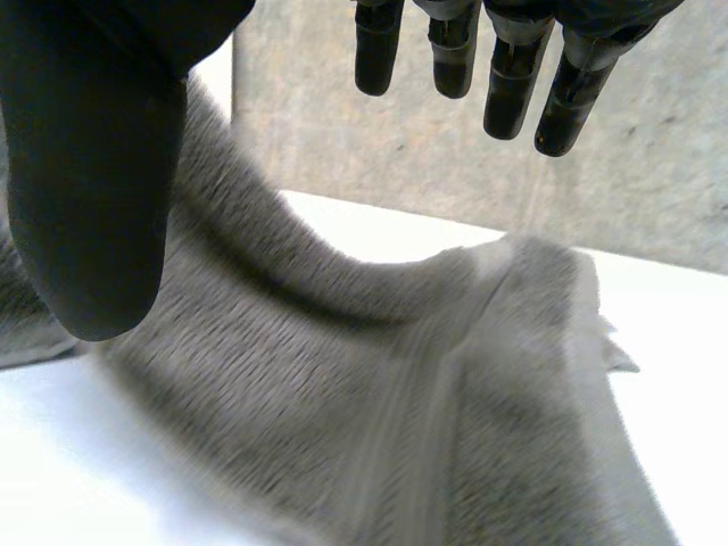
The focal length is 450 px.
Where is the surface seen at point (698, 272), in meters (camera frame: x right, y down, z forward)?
(0.401, 0.004, 0.524)

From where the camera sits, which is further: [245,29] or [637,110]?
[245,29]

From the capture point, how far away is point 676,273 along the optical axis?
1.680 feet

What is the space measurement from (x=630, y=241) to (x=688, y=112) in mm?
159

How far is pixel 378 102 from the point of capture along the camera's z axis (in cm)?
70.5

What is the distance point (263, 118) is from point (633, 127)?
0.60 m

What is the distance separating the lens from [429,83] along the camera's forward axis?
0.66m

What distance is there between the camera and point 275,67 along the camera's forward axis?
793 millimetres

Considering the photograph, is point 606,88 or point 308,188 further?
point 308,188

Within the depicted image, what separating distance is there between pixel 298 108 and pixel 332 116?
75 millimetres

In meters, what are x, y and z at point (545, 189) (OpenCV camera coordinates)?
(0.251, -0.108, 0.605)

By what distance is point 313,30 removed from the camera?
0.74m

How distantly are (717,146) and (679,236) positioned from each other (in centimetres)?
10.6

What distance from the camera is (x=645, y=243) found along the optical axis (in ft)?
1.83

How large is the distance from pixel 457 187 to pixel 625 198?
21.9cm

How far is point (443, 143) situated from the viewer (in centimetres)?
66.5

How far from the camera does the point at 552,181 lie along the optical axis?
1.964 feet

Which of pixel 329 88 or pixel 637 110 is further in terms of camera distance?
pixel 329 88

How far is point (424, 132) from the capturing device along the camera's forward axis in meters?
0.68

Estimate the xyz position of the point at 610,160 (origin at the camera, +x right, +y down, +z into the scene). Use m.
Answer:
(0.314, -0.136, 0.558)

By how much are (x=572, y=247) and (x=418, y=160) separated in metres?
0.26
